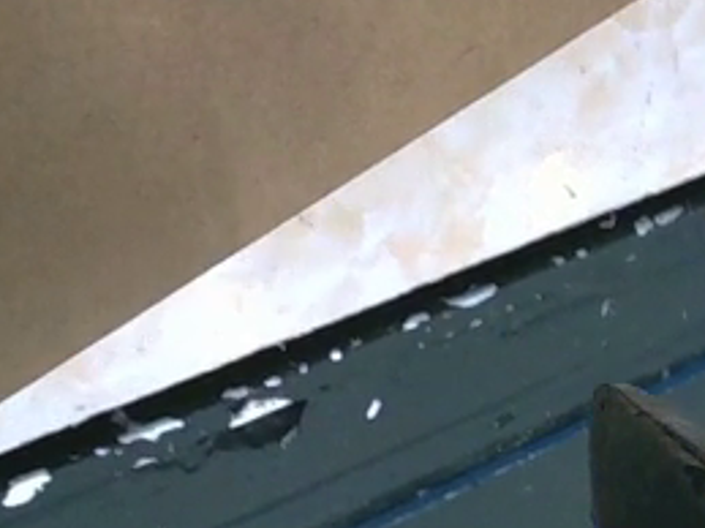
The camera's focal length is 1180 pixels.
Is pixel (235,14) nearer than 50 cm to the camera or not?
yes

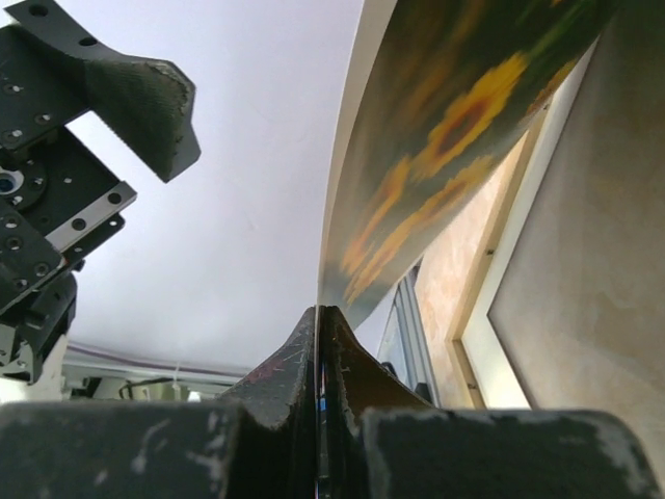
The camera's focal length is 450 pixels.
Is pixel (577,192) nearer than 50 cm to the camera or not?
yes

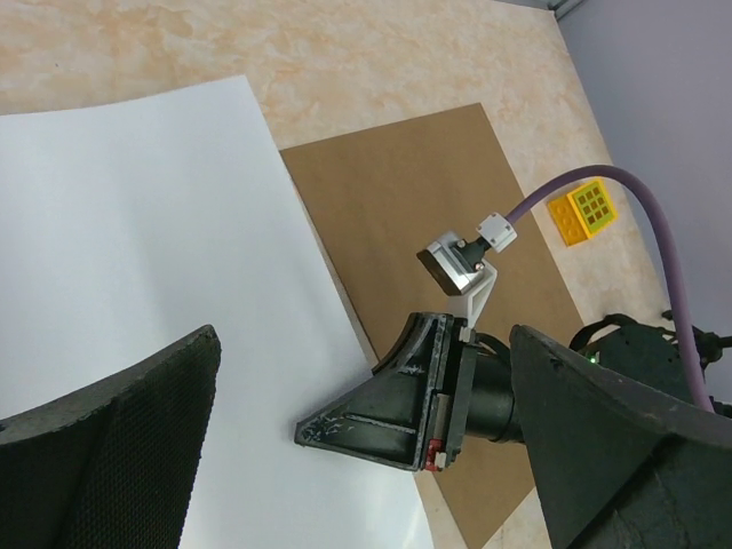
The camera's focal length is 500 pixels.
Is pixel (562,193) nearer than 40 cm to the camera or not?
no

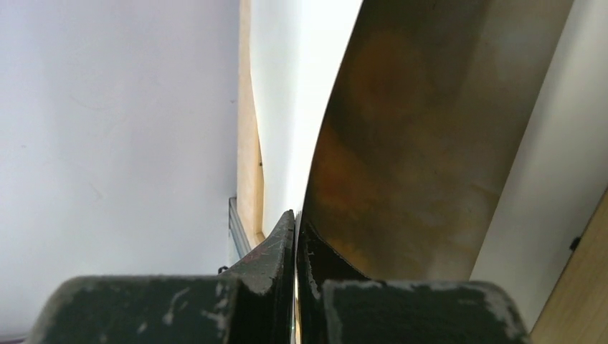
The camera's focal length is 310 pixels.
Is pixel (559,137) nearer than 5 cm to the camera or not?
no

